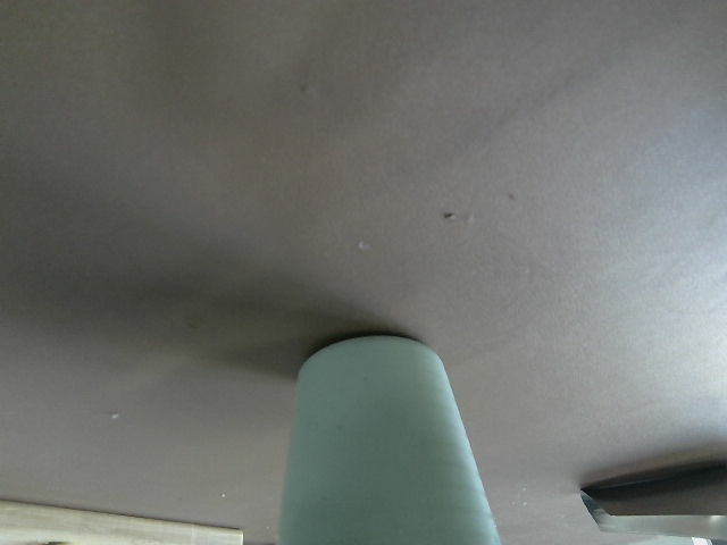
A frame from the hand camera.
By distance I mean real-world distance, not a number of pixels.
Euclidean distance point (506, 329) to point (514, 232) ... 5.8 cm
closer to viewer point (32, 123) vs point (514, 232) ... point (32, 123)
depth to point (535, 227) ... 15.1 cm
sensor-to-point (22, 112) distance ... 10.7 cm
